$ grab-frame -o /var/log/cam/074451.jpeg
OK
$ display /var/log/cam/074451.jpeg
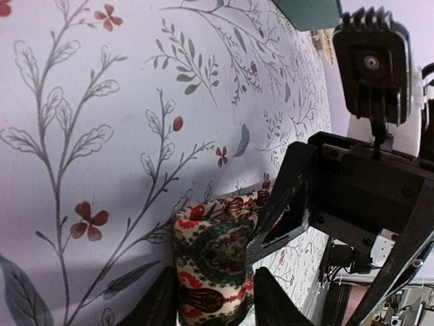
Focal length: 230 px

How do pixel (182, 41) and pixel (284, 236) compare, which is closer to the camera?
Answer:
pixel (182, 41)
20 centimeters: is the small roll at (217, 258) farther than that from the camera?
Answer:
No.
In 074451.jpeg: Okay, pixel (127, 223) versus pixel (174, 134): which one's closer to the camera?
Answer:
pixel (127, 223)
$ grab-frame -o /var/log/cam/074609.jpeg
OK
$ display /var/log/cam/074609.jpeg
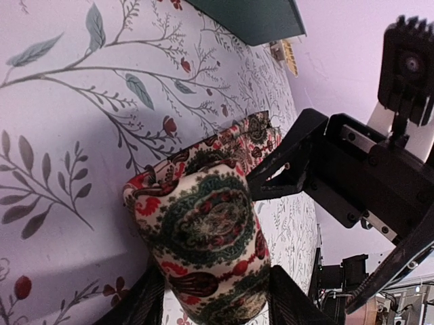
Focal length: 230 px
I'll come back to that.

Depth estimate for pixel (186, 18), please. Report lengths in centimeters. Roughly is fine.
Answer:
16
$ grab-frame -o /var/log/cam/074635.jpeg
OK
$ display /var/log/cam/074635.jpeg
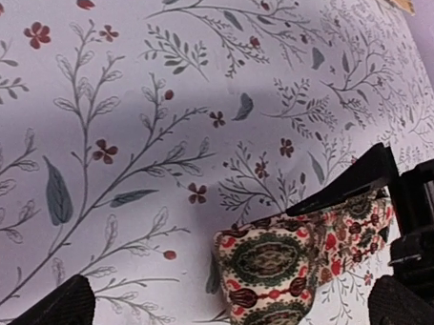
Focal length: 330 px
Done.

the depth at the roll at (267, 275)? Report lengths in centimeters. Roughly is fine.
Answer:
16
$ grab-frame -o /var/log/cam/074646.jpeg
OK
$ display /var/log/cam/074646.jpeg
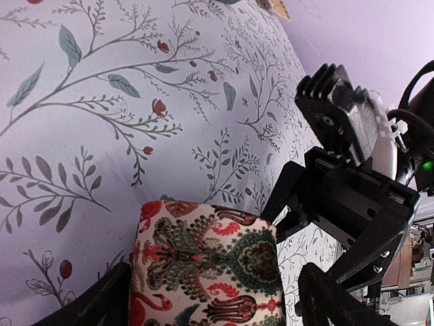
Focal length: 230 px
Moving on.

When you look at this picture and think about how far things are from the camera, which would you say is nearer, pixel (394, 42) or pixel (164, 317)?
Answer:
pixel (164, 317)
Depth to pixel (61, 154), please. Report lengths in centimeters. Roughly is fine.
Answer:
9
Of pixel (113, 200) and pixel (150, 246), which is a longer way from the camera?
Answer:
pixel (113, 200)
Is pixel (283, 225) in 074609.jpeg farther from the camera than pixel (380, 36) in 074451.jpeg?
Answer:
Yes.
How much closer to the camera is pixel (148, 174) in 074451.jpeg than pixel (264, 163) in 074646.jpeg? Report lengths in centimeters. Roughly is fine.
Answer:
14
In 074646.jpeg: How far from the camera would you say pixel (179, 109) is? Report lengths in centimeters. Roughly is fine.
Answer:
15
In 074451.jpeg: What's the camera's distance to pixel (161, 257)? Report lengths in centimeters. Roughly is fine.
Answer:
9
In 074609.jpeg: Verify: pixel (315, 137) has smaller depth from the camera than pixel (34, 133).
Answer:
No.
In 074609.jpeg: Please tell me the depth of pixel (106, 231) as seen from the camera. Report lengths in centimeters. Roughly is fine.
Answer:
8
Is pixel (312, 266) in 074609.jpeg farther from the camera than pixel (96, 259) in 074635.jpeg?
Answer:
Yes.
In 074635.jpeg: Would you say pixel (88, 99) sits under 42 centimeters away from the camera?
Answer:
Yes.
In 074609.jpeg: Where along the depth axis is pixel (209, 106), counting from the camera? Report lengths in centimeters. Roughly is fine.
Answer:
17
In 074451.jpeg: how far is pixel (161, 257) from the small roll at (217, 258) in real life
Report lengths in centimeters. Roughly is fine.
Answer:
3
